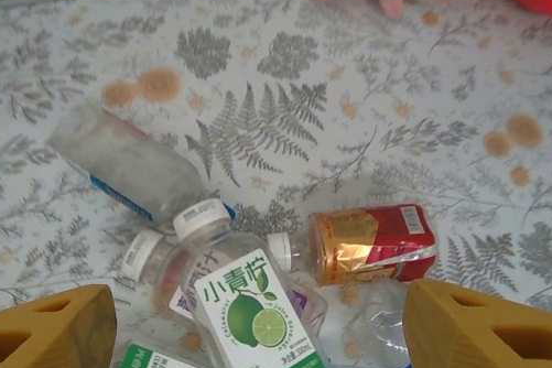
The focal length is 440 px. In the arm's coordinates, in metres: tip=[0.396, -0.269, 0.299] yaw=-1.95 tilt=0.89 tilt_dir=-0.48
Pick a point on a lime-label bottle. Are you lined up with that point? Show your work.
Lime-label bottle: pixel (250, 320)
Going straight down, the gripper lands at: (222, 332)
Error right in the image ≈ 0.019 m
Error up in the image ≈ 0.007 m
Image right, in the arm's axes = (cos(yaw), sin(yaw)) = (cos(-1.95), sin(-1.95)) = (-0.370, -0.929)
Image up, in the arm's axes = (-sin(yaw), cos(yaw)) = (0.929, -0.370)
Move = error right × image right + error up × image up = 0.019 × (-0.370, -0.929) + 0.007 × (0.929, -0.370) = (-0.001, -0.020) m
New position = tip + move = (0.396, -0.269) + (-0.001, -0.020) = (0.395, -0.289) m
Length of the move = √((-0.001)² + (-0.020)²) = 0.02002 m
Lined up (within 0.02 m)? 0.02002 ≥ 0.02, so no
